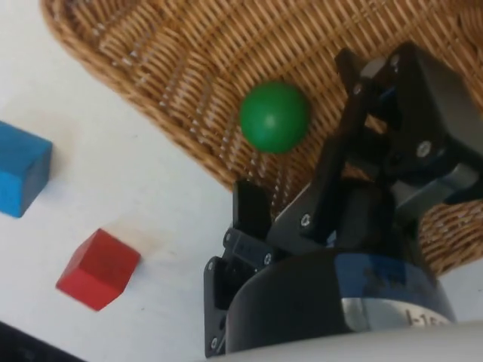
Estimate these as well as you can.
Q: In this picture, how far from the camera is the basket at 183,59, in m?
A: Approximately 0.283 m.
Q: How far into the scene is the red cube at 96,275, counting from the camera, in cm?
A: Estimated at 41.2 cm.
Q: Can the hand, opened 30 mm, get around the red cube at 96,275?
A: no
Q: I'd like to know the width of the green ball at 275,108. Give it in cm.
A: roughly 4.2 cm
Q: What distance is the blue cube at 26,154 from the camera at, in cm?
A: 36.1 cm from the camera.
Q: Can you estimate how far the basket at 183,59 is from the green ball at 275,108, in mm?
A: Close to 66 mm.
